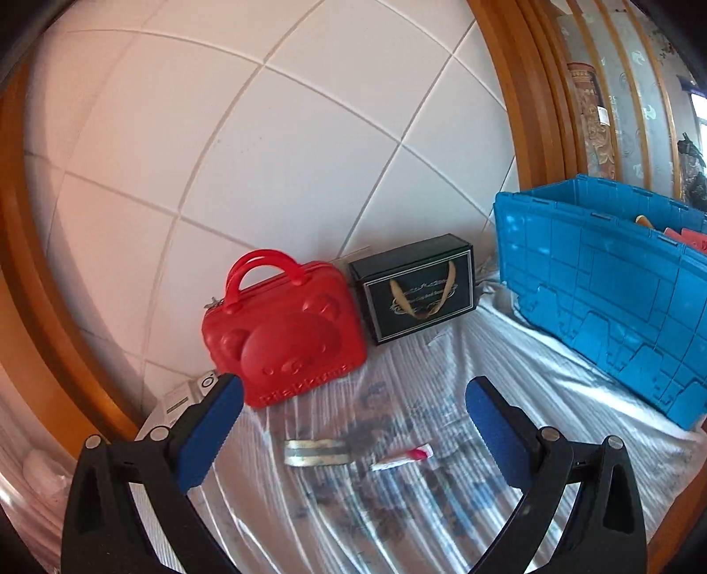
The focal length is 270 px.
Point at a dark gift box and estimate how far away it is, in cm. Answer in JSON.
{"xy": [416, 289], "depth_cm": 57.6}
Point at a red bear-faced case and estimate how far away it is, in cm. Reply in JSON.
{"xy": [283, 329], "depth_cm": 44.9}
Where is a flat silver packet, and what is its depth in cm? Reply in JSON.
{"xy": [316, 454], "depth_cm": 36.0}
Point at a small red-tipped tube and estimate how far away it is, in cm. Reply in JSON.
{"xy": [402, 458], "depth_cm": 36.0}
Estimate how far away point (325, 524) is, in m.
0.289
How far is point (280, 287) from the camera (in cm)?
46.6
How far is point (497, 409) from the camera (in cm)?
8.5
